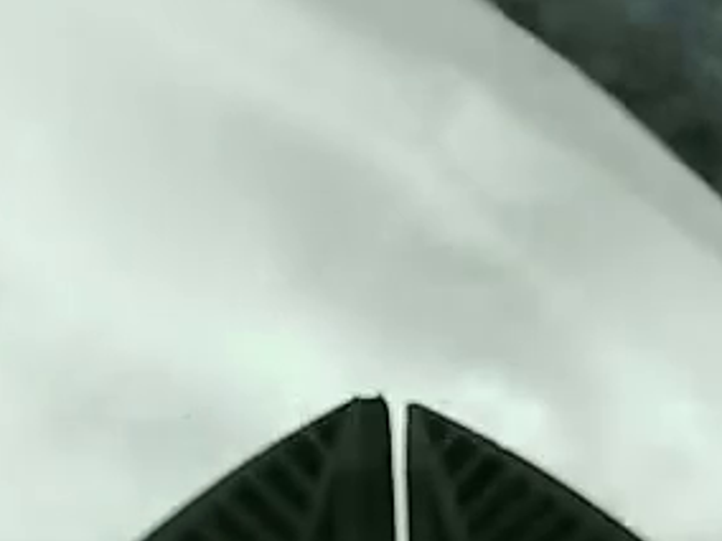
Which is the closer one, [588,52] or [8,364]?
[588,52]

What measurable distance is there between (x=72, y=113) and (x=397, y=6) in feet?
0.147

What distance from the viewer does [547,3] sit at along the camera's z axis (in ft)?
0.467

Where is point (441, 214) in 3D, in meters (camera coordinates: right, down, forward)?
(0.011, -0.008, 0.154)

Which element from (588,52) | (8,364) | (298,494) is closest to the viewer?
(298,494)

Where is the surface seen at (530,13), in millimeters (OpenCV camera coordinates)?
(21, -32, 143)

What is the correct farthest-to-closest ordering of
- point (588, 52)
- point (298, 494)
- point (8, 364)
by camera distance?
point (8, 364), point (588, 52), point (298, 494)

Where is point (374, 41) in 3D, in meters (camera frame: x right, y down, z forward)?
(0.002, -0.029, 0.146)

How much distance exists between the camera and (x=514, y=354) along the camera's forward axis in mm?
161

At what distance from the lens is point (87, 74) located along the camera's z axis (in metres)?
0.151

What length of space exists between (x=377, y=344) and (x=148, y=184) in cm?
3.8

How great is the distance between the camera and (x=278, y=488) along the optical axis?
0.118 meters

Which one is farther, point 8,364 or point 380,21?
point 8,364

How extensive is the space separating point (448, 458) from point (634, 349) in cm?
4.5

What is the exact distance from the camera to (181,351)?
16.5 cm

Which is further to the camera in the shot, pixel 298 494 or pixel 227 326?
pixel 227 326

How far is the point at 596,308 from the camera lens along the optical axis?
157mm

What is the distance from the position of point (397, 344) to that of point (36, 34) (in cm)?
6.2

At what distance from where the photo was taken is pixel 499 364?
6.36 inches

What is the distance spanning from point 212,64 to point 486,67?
1.39 inches

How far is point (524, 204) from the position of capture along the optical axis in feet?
0.500

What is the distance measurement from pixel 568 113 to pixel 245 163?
4.3cm

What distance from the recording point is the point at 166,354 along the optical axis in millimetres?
165
